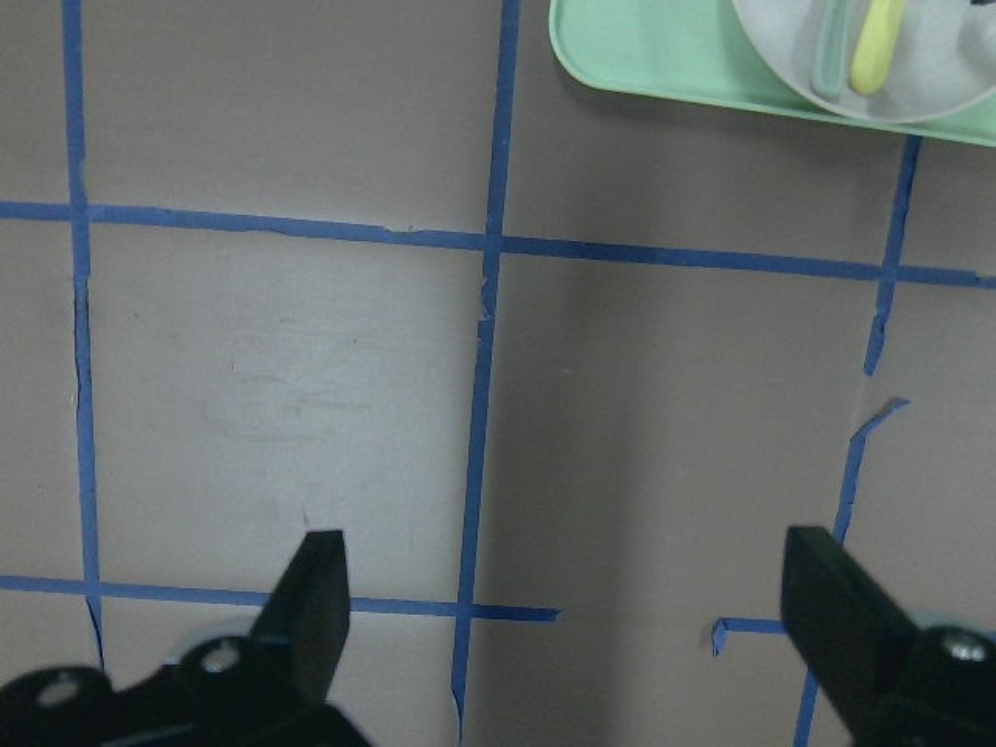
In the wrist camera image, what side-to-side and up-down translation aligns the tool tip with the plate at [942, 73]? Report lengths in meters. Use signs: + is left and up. -0.22, 0.15
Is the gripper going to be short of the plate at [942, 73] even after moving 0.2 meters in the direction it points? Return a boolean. true
